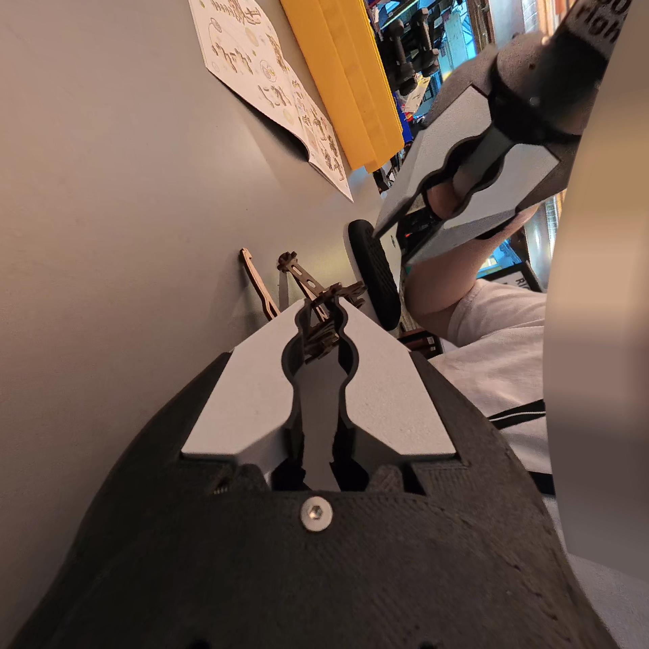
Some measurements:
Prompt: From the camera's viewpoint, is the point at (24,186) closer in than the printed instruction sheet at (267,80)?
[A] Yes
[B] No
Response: [A] Yes

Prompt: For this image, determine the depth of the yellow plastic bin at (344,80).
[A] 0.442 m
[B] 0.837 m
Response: [A] 0.442 m

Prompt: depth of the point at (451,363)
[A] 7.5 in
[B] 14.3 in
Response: [B] 14.3 in

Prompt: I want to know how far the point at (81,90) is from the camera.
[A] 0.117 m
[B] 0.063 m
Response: [A] 0.117 m

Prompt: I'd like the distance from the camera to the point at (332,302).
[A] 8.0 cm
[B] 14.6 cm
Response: [B] 14.6 cm

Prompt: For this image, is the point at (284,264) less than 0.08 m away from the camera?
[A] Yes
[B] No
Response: [B] No

